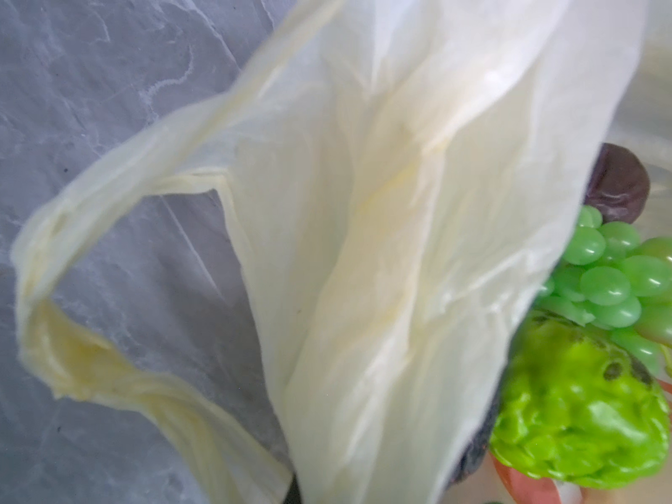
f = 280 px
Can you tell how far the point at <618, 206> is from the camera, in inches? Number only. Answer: 6.1
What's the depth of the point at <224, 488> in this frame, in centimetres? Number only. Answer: 11.2
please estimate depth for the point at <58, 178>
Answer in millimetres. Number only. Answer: 124
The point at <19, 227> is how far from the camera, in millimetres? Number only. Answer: 115
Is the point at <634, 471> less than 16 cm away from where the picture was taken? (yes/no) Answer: yes
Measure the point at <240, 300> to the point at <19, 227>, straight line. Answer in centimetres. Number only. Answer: 9.2
